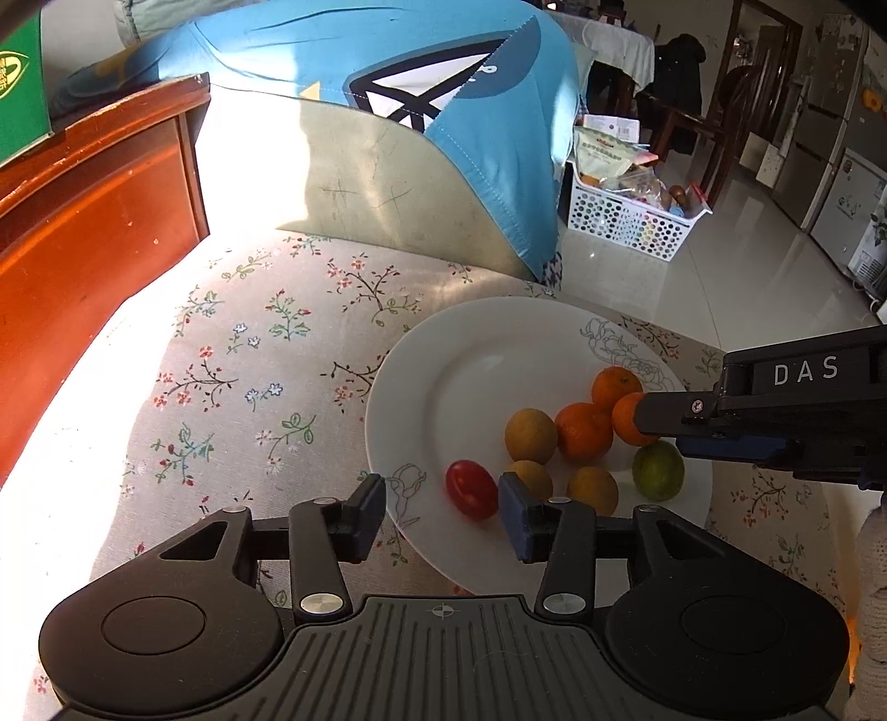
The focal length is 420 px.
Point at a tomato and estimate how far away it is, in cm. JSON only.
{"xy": [472, 489], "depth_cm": 18.6}
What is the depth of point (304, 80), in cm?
23.2
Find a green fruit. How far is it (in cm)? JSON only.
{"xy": [657, 469], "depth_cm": 18.7}
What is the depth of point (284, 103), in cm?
25.0
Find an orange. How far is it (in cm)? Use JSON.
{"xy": [583, 424], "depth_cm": 20.3}
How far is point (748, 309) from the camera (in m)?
1.013
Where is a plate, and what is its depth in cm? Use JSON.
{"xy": [448, 389], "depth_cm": 23.8}
